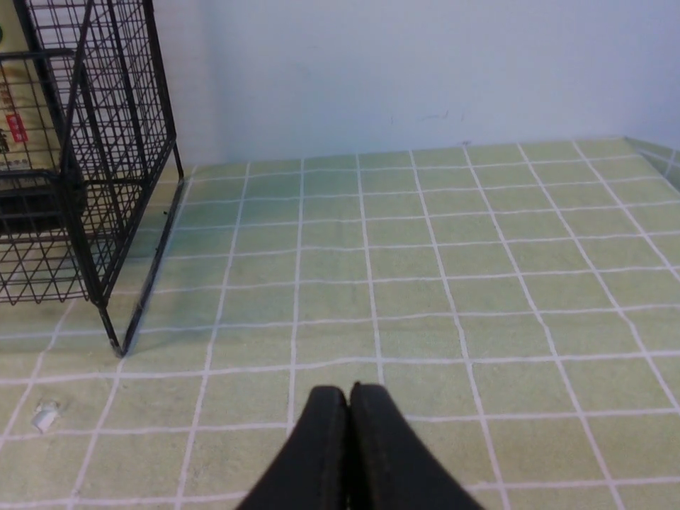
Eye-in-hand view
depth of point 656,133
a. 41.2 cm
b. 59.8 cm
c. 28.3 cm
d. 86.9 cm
b.
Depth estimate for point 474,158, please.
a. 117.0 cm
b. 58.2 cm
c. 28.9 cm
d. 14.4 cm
b.
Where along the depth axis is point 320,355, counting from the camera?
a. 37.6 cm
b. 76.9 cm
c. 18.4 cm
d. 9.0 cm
a.
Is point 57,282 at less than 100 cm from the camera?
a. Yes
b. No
a.
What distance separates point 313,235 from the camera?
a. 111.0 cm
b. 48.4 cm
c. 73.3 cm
b.
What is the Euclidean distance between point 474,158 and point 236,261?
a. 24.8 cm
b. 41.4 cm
a.
